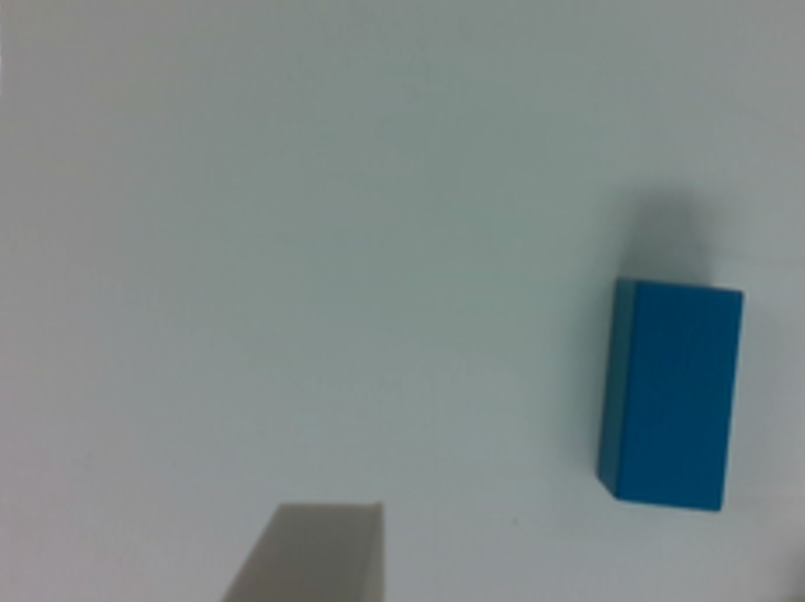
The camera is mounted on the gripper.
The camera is 0.32 m above the tabletop.
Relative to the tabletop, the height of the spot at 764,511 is 0.00 m.
